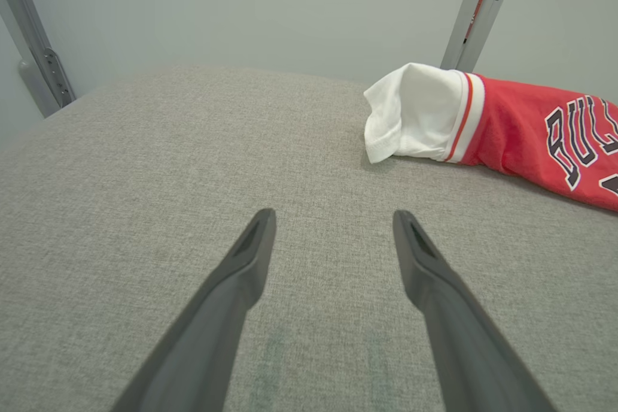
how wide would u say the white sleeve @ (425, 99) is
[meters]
Best guess: 0.083 meters.

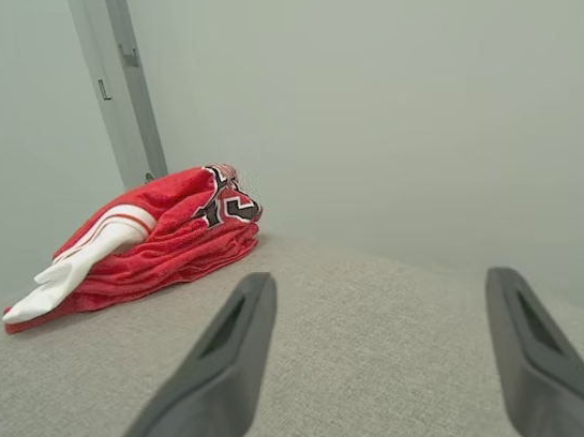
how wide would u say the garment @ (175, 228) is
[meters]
Best guess: 0.081 meters.

